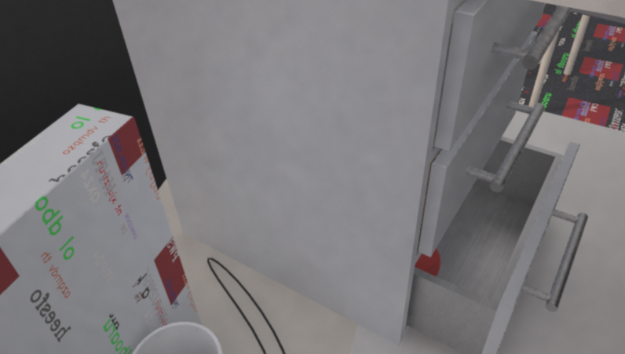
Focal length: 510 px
In this picture, how far from the camera is the spot at (x=321, y=300), in cm? Number only. 58.3
How far is it from the spot at (x=374, y=275) over to the spot at (x=15, y=173), in cm? Number only. 31.8
Determine whether the spot at (x=538, y=15) or the spot at (x=15, y=173) is closer to the camera. spot at (x=15, y=173)
From the camera, how far is the spot at (x=524, y=52), in cm? Number only. 37.5
